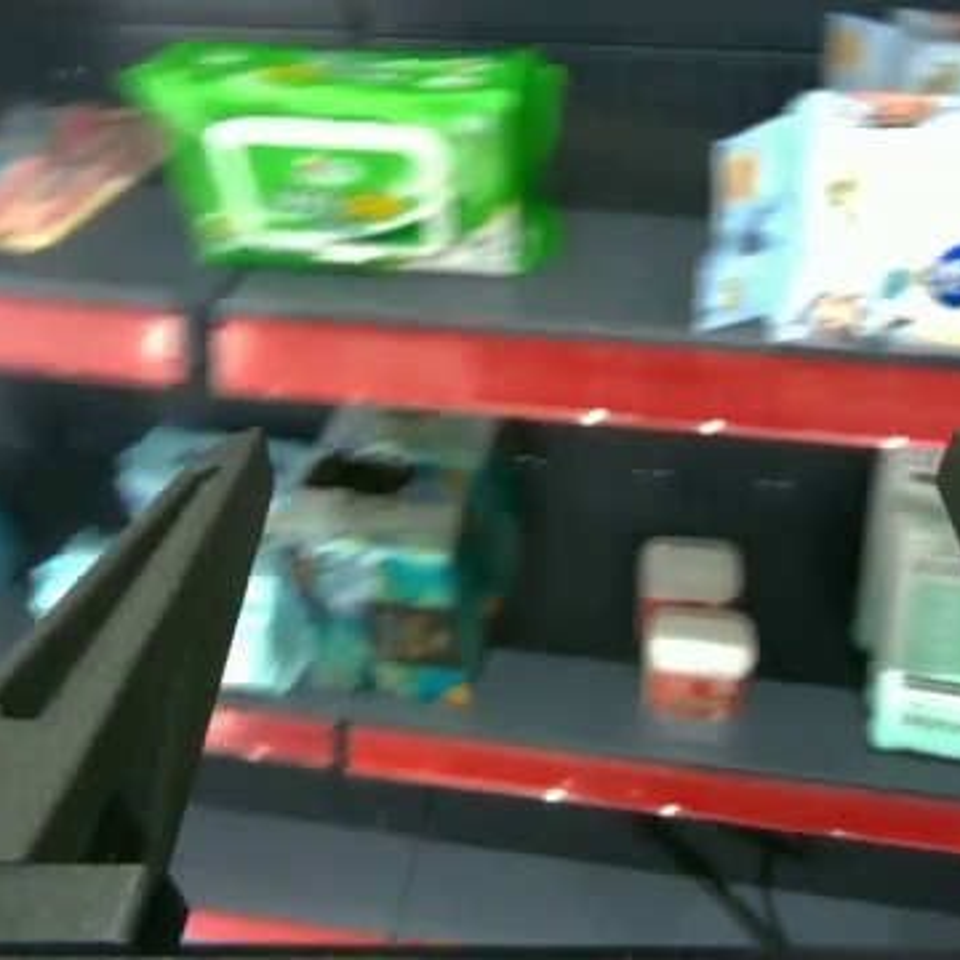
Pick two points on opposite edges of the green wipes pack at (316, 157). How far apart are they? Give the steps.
True size: about 19.0 cm
Opposite edges: (175, 153), (548, 164)
Size in pixels = sqrt((548 - 175)^2 + (164 - 153)^2) = 373 px
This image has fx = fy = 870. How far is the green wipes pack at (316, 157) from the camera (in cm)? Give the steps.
Distance from the camera = focal length * true size / size in pixels = 870 * 19.0 / 373 = 44.3 cm
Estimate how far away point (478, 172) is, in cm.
42.8
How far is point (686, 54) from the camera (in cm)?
59.6
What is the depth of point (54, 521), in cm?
83.1
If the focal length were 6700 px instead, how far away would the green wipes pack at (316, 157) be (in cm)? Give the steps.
Distance from the camera = focal length * true size / size in pixels = 6700 * 19.0 / 373 = 341.3 cm
